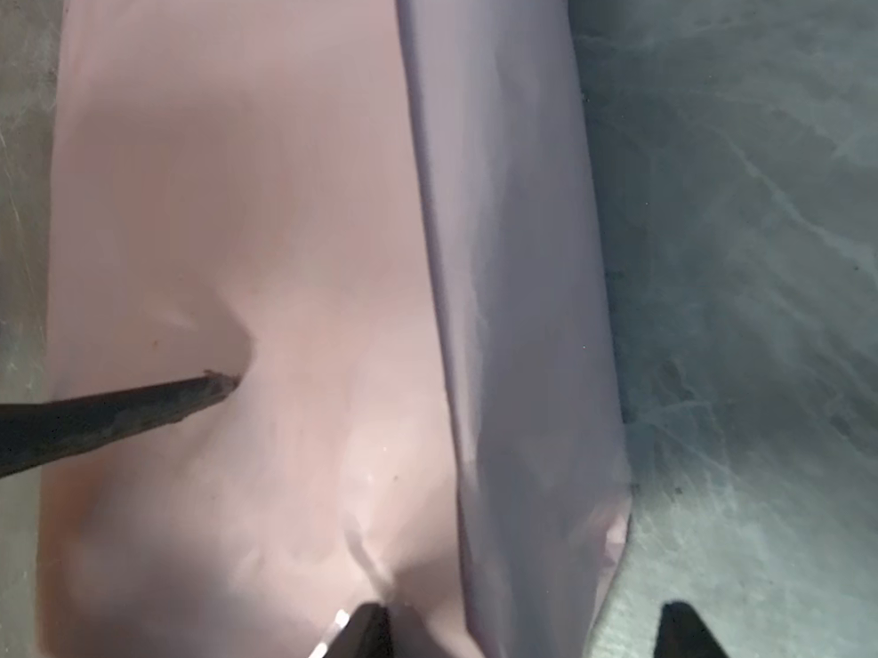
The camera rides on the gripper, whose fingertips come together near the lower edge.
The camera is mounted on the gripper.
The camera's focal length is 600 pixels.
**Question:** In the wrist view, how should the gripper be shifted to sit in line with the pink sheet near (323, 188)? Give it in meters. Roughly is fine.
**Answer:** Left: 0.03 meters and up: 0.05 meters

**Question:** Would a 0.08 meters advance of the TCP along its approach vector fall short of the pink sheet near (323, 188)? (Y/N)
**Answer:** N

